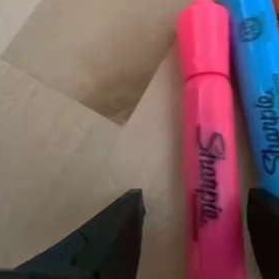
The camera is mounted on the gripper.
Looking at this photo, what's the depth of the pink marker at <211, 173>? Answer in a sentence.
Answer:
The depth is 9.8 cm.
What depth does the camera see the spot at <265, 232> at? Tell me briefly.
Answer:
Roughly 8.8 cm from the viewpoint.
I want to know how far the pink marker at <211, 173> is from the spot at <265, 232>. Tell me briefly.
Answer:
~2.2 cm
